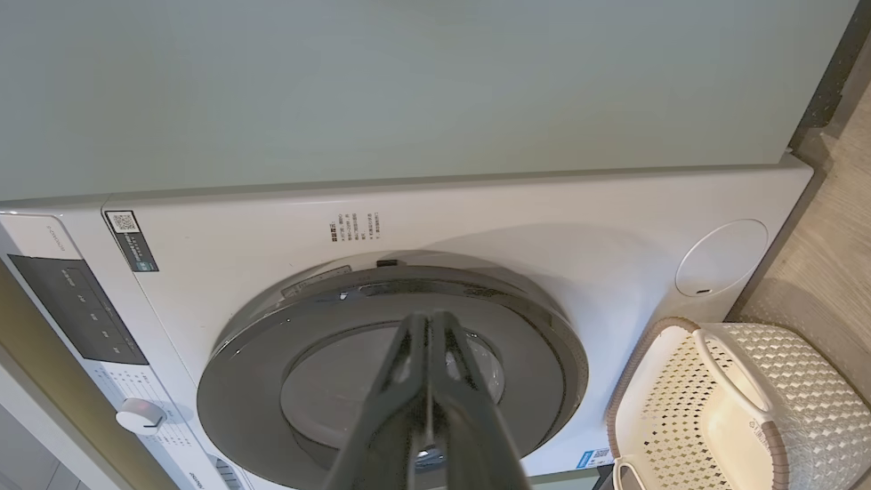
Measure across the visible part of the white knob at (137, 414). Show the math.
Physical size ~ 5.1 cm
Opposite edges: (120, 406), (160, 426)
Size in the image = sqrt((160 - 120)**2 + (426 - 406)**2) = 45 px
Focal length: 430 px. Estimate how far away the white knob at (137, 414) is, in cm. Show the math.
Distance = focal length * physical size / size in the image = 430 * 5.1 / 45 = 48.7 cm
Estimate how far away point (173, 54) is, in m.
0.281
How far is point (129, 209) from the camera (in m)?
0.340
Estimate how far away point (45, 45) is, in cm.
26.3
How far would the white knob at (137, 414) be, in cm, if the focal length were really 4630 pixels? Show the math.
Distance = focal length * physical size / size in the image = 4630 * 5.1 / 45 = 524.7 cm
